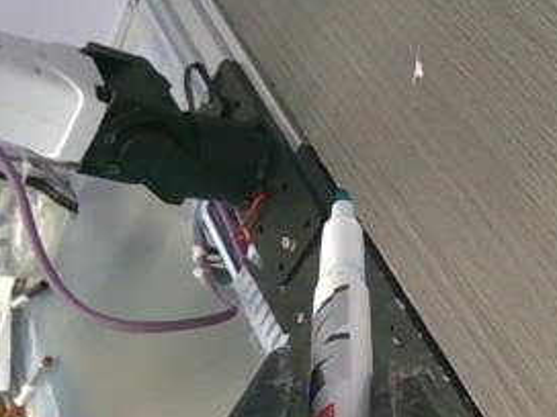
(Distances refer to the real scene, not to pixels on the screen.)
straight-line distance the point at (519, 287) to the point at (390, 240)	109 millimeters
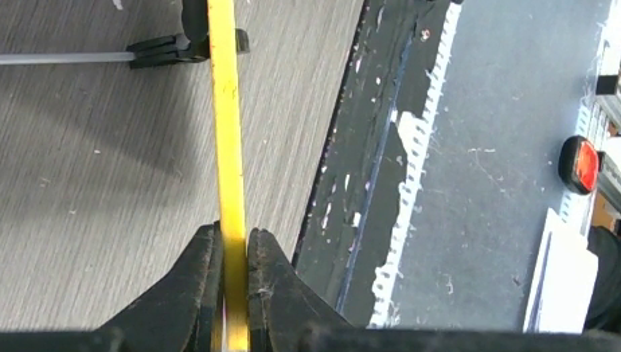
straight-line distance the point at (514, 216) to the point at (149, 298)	654 millimeters
